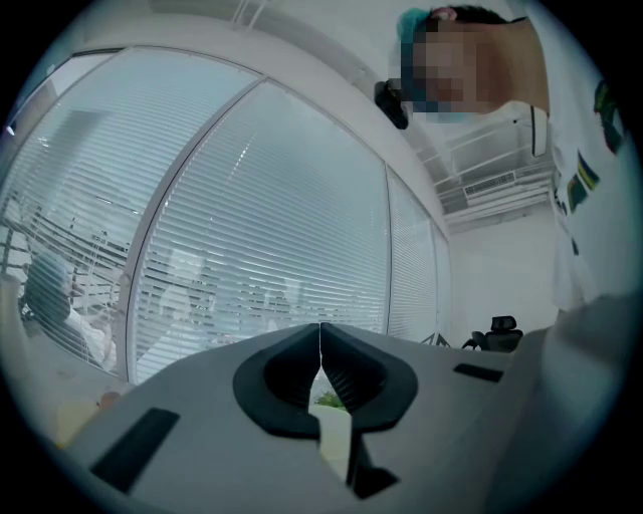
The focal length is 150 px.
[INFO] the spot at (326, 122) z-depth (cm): 77.9
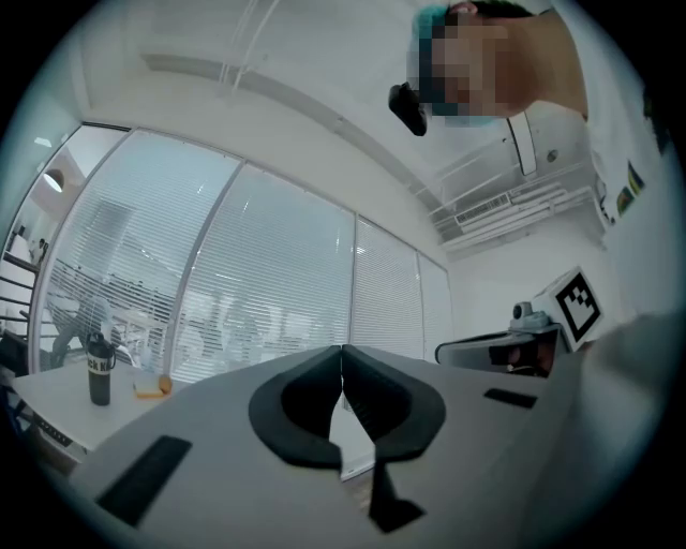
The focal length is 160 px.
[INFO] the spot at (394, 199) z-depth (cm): 213.6
